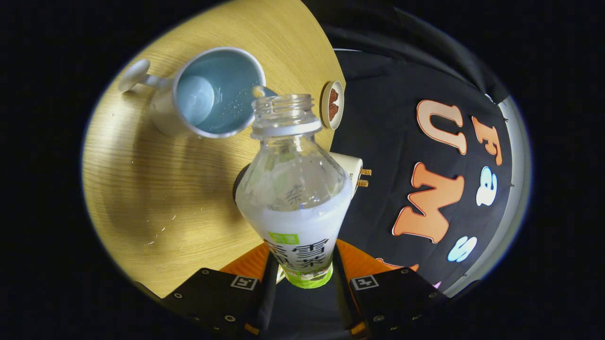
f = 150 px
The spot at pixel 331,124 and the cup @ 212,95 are 43.7 centimeters apart.
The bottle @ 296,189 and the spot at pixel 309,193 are 0.6 centimeters apart.
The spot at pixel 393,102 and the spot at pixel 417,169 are 38.4 centimeters apart.
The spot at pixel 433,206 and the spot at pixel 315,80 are 69.6 centimeters apart.
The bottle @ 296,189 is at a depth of 6.9 centimeters.
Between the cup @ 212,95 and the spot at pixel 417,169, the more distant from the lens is the spot at pixel 417,169.
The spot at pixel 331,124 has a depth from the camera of 51.7 centimeters.
